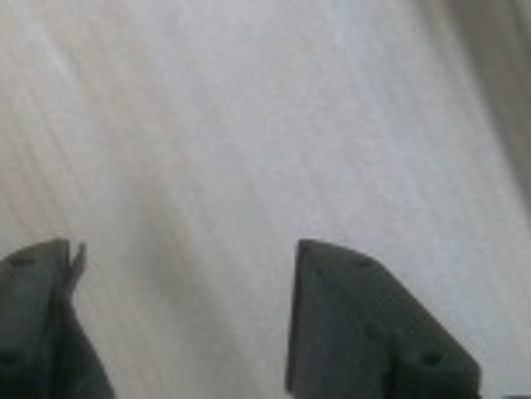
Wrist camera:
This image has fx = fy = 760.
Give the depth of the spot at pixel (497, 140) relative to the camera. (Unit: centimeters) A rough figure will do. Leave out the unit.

15

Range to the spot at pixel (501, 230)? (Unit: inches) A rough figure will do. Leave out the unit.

6

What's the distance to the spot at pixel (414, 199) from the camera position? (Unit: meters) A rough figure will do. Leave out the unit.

0.15

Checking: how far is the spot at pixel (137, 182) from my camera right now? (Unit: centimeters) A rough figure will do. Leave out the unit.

14

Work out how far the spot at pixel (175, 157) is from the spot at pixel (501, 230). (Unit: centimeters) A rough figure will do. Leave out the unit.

6

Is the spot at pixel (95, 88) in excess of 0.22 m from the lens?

No.

